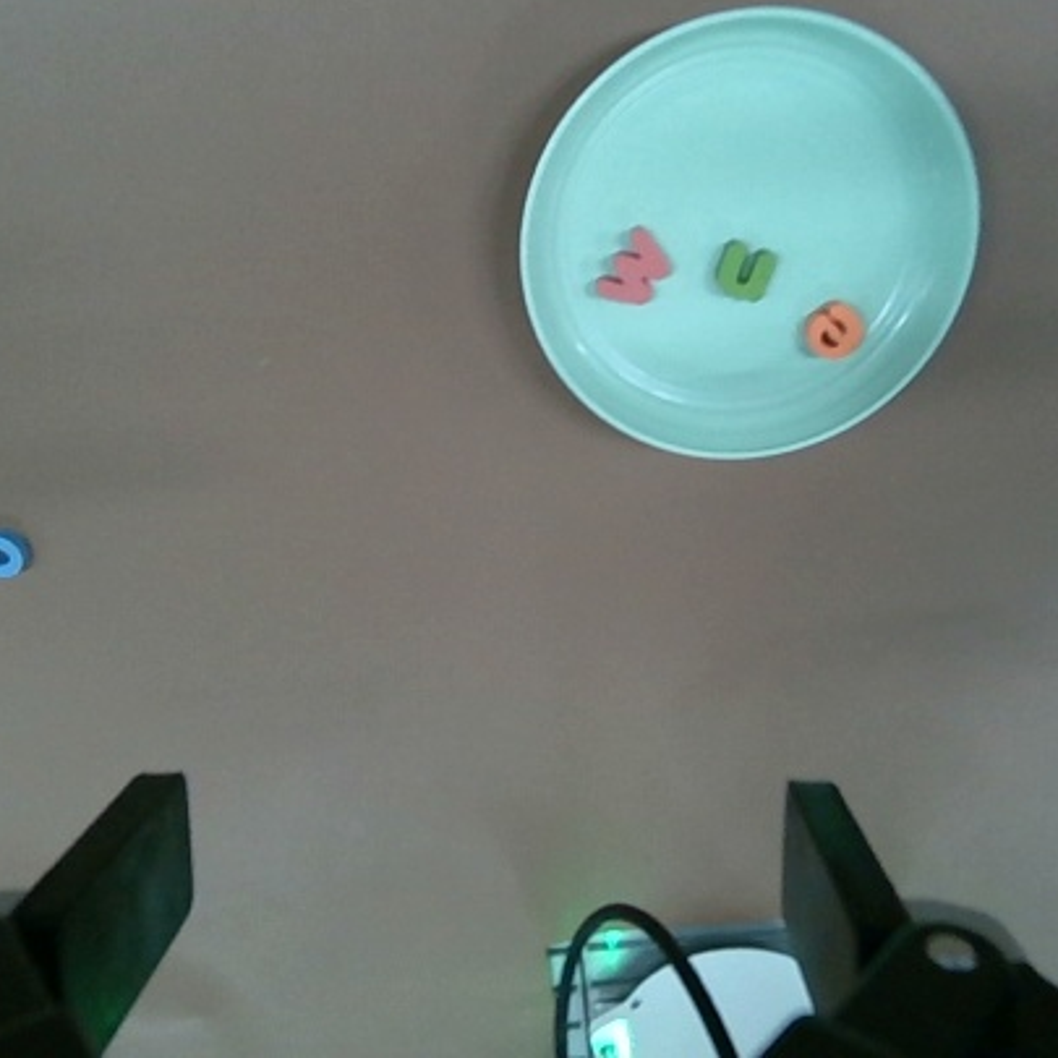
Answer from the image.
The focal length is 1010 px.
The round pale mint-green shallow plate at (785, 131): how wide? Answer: About 19.6 centimetres across.
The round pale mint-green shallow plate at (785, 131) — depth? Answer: Its depth is about 43.6 centimetres.
